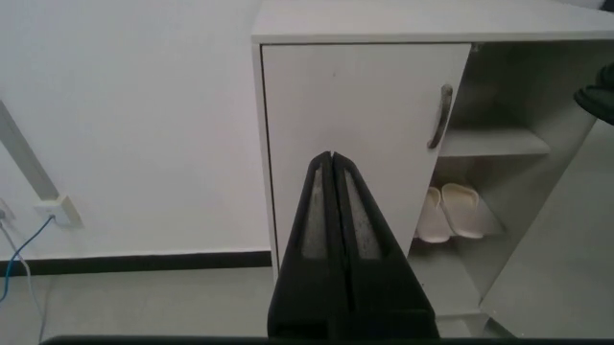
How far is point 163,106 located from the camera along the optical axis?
617mm

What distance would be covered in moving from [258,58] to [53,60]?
472 millimetres

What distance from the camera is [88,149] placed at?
662 mm

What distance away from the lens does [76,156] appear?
0.671 metres

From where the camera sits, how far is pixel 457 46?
33.2cm

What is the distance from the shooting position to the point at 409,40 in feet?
1.058

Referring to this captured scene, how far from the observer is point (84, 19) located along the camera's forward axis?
522 mm

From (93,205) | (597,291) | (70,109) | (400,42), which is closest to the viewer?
(400,42)

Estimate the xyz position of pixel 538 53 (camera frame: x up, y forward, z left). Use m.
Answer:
(0.206, 0.525, -0.390)

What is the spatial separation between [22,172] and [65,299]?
0.379 m

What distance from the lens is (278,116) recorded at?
35.8 centimetres

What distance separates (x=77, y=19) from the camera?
1.709ft

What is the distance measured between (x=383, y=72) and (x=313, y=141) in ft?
0.363

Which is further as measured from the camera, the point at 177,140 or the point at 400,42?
the point at 177,140

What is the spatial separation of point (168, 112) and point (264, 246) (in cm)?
43.4

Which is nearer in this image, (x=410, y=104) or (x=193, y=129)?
(x=410, y=104)

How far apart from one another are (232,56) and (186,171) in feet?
0.930

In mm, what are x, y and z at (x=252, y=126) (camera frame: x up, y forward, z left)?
(103, 649, 109)

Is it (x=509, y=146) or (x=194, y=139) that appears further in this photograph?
(x=194, y=139)

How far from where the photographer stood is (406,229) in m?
0.503

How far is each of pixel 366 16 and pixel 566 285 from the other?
1.757ft

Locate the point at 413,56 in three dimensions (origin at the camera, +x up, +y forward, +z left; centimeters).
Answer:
(12.7, 33.4, -11.4)

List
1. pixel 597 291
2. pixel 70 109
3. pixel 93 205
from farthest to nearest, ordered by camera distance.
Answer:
1. pixel 93 205
2. pixel 70 109
3. pixel 597 291
